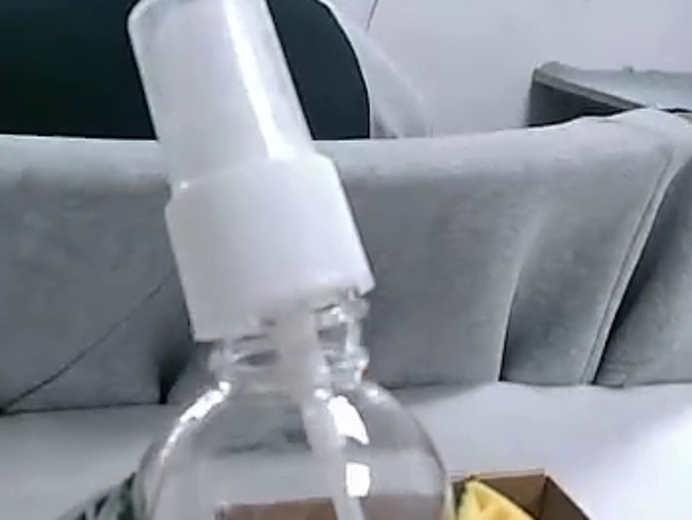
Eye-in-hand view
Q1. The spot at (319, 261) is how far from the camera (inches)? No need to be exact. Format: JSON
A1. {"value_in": 4}

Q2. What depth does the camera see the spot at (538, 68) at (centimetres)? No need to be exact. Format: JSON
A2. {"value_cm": 248}

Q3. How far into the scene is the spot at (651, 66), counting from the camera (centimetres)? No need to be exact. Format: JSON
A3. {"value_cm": 255}

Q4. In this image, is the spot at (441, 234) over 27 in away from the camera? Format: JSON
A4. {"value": false}

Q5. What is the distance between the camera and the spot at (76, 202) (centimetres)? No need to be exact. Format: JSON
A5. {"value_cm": 39}

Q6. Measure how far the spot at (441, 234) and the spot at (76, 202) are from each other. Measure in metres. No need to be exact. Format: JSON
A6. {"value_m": 0.19}

